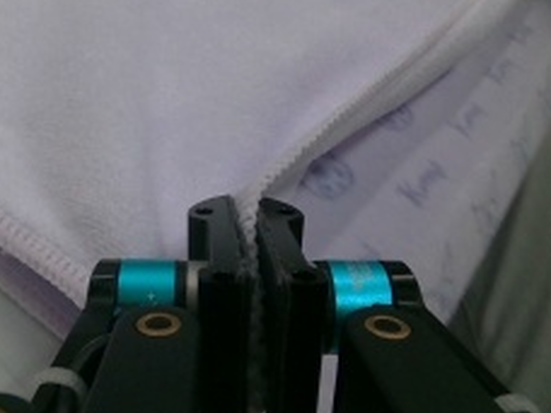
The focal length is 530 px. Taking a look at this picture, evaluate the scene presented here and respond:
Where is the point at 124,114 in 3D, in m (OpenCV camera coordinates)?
(-0.047, -0.028, 0.157)

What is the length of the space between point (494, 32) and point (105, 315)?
0.899 feet

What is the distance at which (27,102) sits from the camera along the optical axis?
14.9 cm

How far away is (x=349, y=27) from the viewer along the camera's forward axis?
0.753 ft

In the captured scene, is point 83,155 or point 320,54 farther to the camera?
point 320,54

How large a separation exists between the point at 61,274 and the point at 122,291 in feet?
0.07

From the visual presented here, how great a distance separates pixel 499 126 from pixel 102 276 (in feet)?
0.65

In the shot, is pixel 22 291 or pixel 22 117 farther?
pixel 22 117

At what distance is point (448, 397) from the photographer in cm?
6.1

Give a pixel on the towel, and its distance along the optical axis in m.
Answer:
[39,83], 0.155 m

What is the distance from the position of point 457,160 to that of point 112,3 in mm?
141

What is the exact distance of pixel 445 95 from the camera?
235 mm

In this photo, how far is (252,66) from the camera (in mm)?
194

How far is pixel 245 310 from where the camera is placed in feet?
0.26

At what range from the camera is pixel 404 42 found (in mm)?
236

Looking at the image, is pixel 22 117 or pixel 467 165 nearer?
pixel 22 117

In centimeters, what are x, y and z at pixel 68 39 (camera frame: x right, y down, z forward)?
(-6.9, -5.6, 16.9)

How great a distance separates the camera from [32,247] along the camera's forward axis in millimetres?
97
